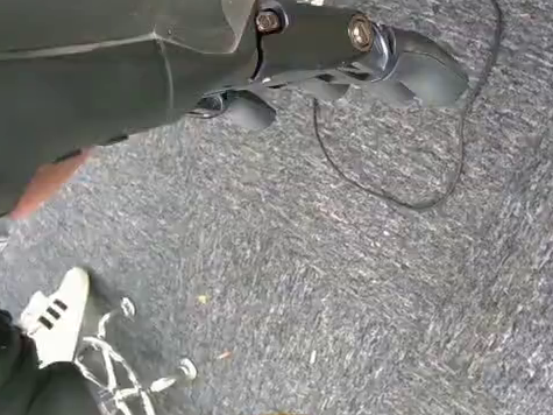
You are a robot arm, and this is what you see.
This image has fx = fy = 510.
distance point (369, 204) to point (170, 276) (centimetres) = 55
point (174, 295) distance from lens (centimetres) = 115
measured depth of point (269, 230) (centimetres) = 92
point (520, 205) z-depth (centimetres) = 63
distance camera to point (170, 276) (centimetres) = 114
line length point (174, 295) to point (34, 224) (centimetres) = 57
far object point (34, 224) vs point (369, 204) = point (34, 224)
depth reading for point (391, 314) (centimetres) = 80
